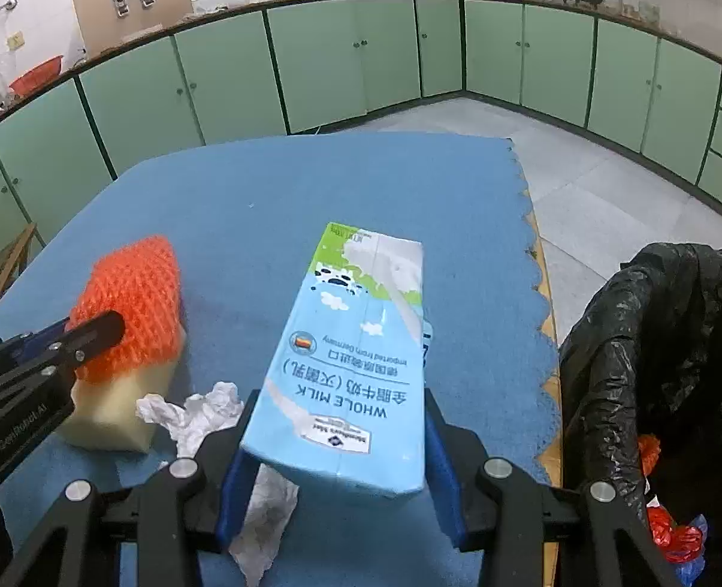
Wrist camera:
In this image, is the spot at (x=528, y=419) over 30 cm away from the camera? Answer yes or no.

no

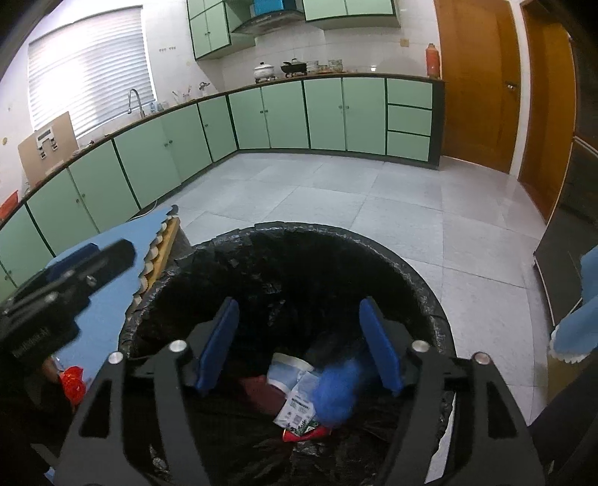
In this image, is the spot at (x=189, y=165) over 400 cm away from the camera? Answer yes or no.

no

